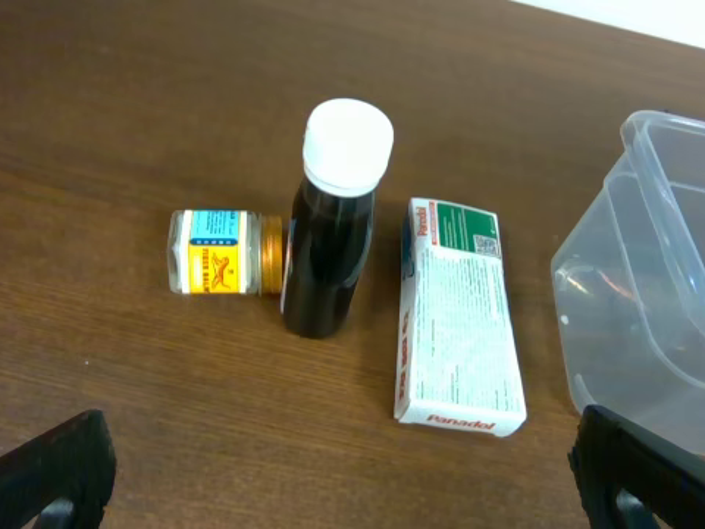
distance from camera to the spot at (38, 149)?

27.7 cm

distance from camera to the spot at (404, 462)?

20.7 cm

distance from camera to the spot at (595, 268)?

24.7 cm

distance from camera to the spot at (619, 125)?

41.3 cm

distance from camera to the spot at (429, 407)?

20.0 cm

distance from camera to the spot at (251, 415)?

20.7 cm

